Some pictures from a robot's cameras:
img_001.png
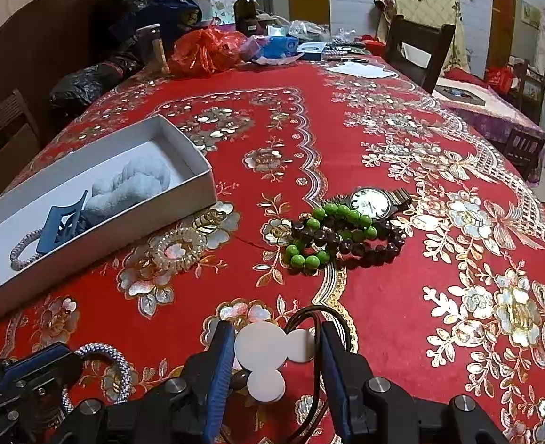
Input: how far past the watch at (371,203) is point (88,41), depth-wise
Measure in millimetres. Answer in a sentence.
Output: Along the optical axis, point (88,41) is offset behind the watch at (371,203) by 865 millimetres.
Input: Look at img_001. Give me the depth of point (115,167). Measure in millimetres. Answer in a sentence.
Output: The distance from the camera to point (115,167) is 335 millimetres.
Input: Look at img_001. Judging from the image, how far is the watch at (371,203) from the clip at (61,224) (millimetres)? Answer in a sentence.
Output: Going straight from the watch at (371,203) to the clip at (61,224) covers 289 millimetres.
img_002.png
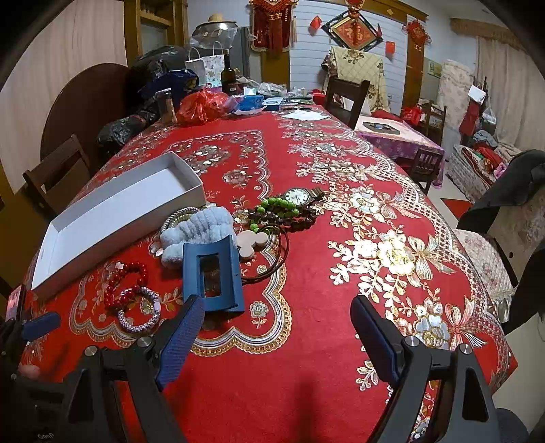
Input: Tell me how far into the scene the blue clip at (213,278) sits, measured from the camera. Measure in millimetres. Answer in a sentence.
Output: The camera is separated from the blue clip at (213,278) by 203 millimetres.
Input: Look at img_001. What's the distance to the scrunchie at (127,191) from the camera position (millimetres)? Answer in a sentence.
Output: Looking through the camera, the scrunchie at (127,191) is about 218 millimetres away.
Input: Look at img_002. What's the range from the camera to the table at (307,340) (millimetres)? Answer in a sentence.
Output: The camera sees the table at (307,340) at a depth of 161 millimetres.
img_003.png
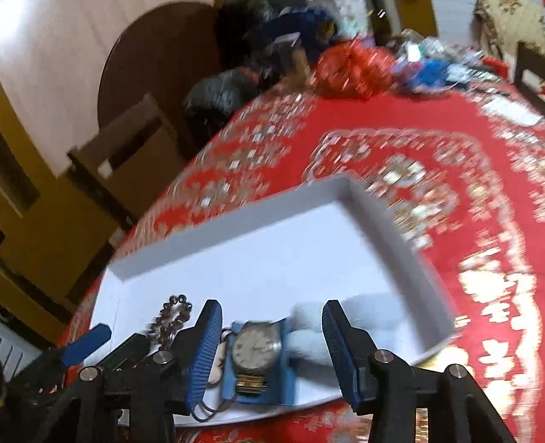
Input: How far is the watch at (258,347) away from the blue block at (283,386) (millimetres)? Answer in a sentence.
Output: The direct distance between the watch at (258,347) and the blue block at (283,386) works out to 33 millimetres.
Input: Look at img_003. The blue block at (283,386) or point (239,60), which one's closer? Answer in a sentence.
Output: Comparing point (239,60) with the blue block at (283,386), the nearer to the camera is the blue block at (283,386).
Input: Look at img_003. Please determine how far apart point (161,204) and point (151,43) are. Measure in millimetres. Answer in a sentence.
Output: Between point (161,204) and point (151,43), the distance is 963 millimetres.
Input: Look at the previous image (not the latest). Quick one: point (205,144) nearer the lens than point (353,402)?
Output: No.
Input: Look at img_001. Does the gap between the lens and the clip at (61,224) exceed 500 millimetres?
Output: No.
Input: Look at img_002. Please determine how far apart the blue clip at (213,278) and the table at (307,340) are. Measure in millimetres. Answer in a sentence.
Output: Going straight from the blue clip at (213,278) to the table at (307,340) covers 109 millimetres.
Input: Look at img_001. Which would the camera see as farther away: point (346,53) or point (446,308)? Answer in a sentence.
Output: Comparing how far point (346,53) and point (446,308) are from the camera, the farther is point (346,53).
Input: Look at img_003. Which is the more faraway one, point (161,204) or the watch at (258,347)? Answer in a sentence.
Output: As for point (161,204) and the watch at (258,347), the farther away is point (161,204).
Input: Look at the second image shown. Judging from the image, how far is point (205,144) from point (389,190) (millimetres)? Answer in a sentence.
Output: The segment joining point (205,144) and point (389,190) has a length of 452 millimetres.
